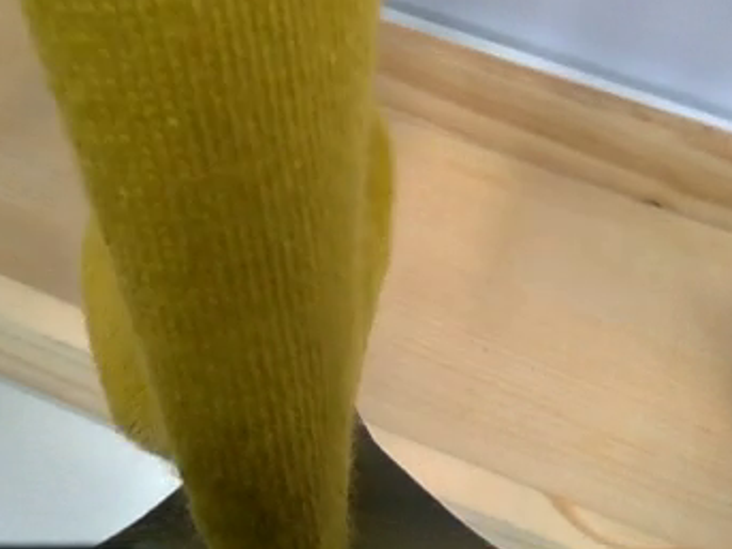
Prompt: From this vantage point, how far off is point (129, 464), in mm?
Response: Approximately 316 mm.

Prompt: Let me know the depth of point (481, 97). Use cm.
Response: Approximately 42.9 cm.

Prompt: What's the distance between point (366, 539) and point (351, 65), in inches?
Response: Approximately 1.9 in.

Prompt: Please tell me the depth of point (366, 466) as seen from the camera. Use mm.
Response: Approximately 102 mm.

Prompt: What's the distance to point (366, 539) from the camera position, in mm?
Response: Approximately 80 mm.

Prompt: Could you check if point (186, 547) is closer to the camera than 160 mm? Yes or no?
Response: Yes.

